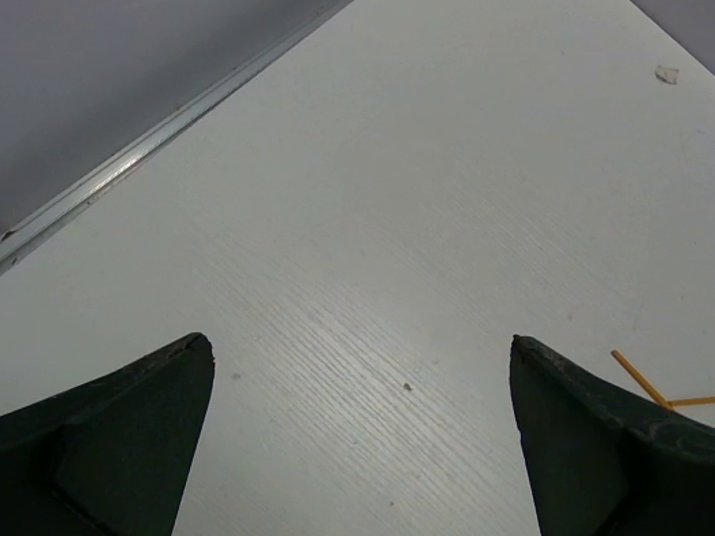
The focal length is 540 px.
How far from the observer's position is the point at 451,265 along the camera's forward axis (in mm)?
423

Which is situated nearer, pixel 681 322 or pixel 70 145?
pixel 70 145

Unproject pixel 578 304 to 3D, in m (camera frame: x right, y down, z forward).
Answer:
(0.184, 0.030, 0.437)

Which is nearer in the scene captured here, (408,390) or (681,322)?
(408,390)

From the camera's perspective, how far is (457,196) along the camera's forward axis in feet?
1.46

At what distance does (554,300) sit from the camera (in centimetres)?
43.3

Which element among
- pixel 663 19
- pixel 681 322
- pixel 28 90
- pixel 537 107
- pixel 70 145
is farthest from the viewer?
pixel 663 19

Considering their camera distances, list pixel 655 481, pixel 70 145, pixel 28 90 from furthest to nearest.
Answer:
pixel 70 145, pixel 28 90, pixel 655 481

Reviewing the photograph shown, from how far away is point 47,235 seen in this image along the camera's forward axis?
0.38m

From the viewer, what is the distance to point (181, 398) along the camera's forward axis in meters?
0.13

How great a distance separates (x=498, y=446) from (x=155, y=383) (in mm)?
326

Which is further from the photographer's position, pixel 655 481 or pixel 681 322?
pixel 681 322

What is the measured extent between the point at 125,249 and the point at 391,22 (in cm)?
30.6

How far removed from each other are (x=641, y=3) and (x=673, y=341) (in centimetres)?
36.8

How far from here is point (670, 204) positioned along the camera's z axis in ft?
1.62

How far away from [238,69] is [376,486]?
347 mm

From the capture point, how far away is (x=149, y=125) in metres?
0.43

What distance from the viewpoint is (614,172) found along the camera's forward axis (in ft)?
1.61

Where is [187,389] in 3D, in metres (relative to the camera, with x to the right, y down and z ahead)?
(-0.041, 0.030, 0.132)

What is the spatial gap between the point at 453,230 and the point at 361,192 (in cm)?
8.0

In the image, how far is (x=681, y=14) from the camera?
0.55 meters

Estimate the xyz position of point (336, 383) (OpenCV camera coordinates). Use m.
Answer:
(-0.014, 0.081, 0.375)

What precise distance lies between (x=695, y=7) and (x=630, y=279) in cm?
31.0
